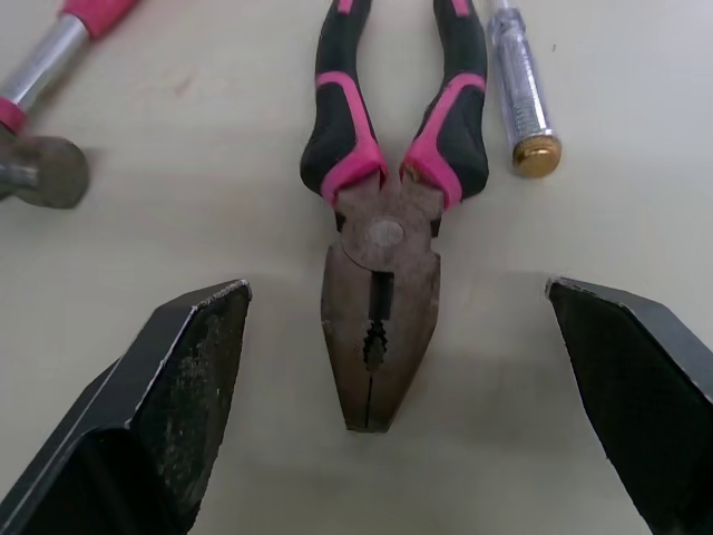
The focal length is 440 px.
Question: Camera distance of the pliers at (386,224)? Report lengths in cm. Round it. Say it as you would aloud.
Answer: ten centimetres

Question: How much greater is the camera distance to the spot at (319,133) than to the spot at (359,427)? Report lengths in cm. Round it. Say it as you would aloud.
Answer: three centimetres

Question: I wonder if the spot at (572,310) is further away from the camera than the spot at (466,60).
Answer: no

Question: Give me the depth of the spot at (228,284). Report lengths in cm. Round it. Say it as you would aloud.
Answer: nine centimetres

